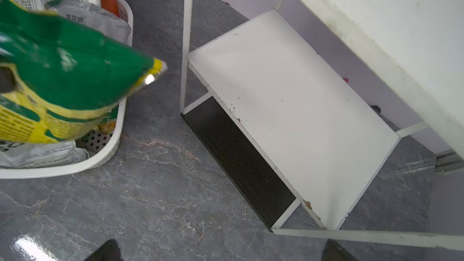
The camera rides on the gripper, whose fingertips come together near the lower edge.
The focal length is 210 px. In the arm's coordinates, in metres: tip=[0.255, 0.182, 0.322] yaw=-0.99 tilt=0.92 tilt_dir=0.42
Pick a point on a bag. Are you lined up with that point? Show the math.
Bag: pixel (48, 75)
Going straight down, the gripper lands at: (184, 242)
Error right in the image ~ -0.094 m
Error up in the image ~ 0.077 m
Image right, in the arm's axes = (cos(yaw), sin(yaw)) = (cos(-0.99), sin(-0.99)) = (0.549, -0.836)
Image up, in the arm's axes = (-sin(yaw), cos(yaw)) = (0.836, 0.549)
Move = error right * image right + error up * image up = -0.094 * (0.549, -0.836) + 0.077 * (0.836, 0.549) = (0.013, 0.121) m
Goal = tip + move = (0.255, 0.182) + (0.013, 0.121) = (0.268, 0.303) m
Distance to move = sqrt(0.013**2 + 0.121**2) = 0.122 m
Lined up (within 0.02 m)? 0.122 >= 0.02, so no
